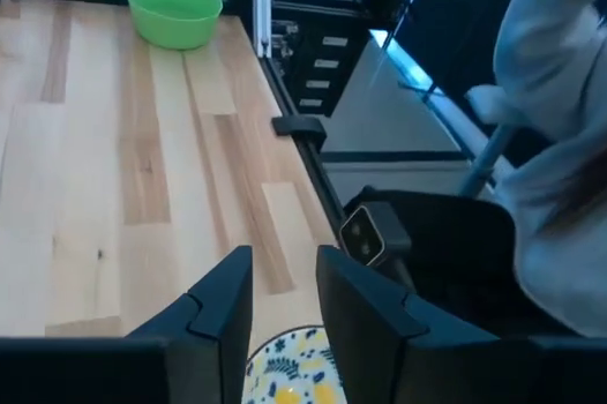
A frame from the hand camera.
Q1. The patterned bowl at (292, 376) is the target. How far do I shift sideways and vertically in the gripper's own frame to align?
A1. right 1.4 cm; down 12.5 cm

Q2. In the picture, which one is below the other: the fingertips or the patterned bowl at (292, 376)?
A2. the patterned bowl at (292, 376)

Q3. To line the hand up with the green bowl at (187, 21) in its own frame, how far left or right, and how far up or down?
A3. left 8.9 cm; up 10.4 cm

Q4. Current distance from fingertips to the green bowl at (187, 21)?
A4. 41.3 cm

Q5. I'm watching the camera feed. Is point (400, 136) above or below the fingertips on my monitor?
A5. above

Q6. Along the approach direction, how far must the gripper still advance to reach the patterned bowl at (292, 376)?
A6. 8.2 cm

